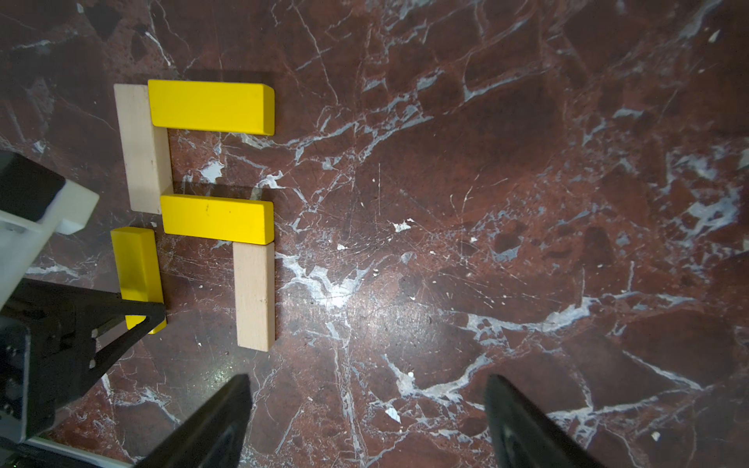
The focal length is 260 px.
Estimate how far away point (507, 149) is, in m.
0.173
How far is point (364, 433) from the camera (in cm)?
24.7
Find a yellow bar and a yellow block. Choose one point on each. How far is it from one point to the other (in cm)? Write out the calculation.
Yellow bar: at (235, 220), depth ≈ 20.3 cm
Yellow block: at (209, 106), depth ≈ 18.6 cm
Difference across the image ≈ 7.5 cm
Depth difference = 20.3 - 18.6 = 1.7 cm
Total distance = sqrt(difference across the image^2 + depth difference^2) = sqrt(7.5^2 + 1.7^2) = 7.7 cm
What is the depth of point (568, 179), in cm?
17.1
